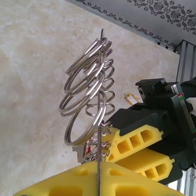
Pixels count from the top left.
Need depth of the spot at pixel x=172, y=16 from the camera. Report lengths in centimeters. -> I'd estimate 69.5 cm.
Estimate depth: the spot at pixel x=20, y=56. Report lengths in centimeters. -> About 54.1 cm from the camera.
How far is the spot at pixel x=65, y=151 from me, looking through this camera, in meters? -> Roughly 0.464 m from the viewpoint.
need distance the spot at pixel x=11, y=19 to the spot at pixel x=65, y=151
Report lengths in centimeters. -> Best guess: 38.3 cm.
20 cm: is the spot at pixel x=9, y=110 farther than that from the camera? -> Yes
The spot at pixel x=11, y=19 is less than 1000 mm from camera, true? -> Yes
